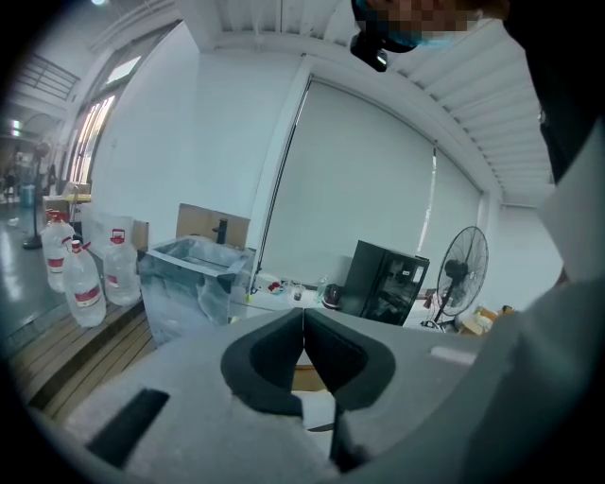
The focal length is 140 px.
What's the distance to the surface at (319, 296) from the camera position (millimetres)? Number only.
1288
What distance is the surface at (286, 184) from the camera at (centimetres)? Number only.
121.1
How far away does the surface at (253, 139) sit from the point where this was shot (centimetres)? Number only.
93.0
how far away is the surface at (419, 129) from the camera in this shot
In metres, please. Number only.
1.235
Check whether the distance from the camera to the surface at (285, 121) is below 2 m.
Yes.
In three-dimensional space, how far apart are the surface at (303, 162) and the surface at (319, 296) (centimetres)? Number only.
125.0
